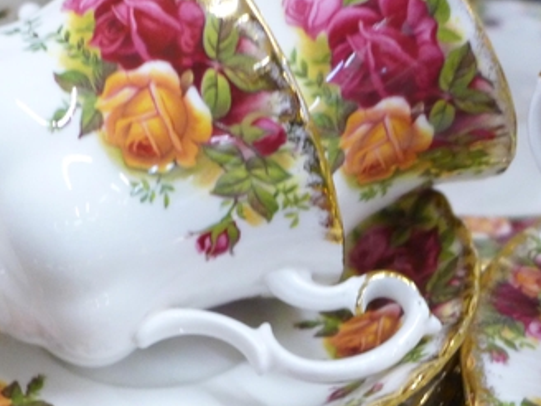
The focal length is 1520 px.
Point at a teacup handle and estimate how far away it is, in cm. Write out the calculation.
Location: (312, 299)
Endpoints: (137, 335), (437, 319)
Size in pixels = √((437 − 137)² + (335 − 319)²) = 300 px
Actual size ≈ 5.9 cm
Depth = focal length × actual size / size in pixels = 1520 × 5.9 / 300 = 29.9 cm
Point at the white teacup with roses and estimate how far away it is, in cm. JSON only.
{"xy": [131, 170], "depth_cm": 28.5}
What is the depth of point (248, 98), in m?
0.281
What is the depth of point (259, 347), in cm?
29.8
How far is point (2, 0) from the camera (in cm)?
34.1
